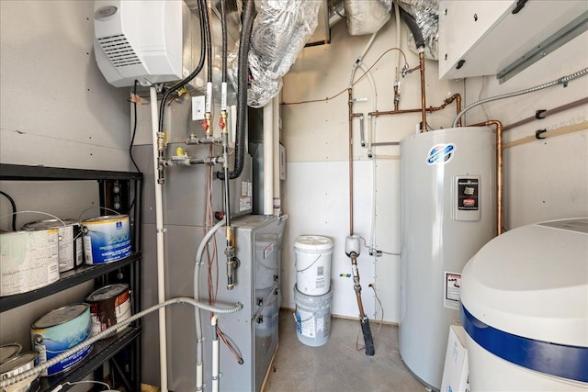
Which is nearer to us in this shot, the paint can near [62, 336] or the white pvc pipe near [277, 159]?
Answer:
The paint can, it seems.
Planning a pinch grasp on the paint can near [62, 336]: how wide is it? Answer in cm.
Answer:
Maybe 18.5cm.
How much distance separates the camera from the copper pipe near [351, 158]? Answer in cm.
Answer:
Close to 154.4cm.
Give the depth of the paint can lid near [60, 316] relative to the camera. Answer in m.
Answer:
I'd estimate 0.807m.
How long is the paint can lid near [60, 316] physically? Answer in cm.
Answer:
It measures roughly 19.7cm.
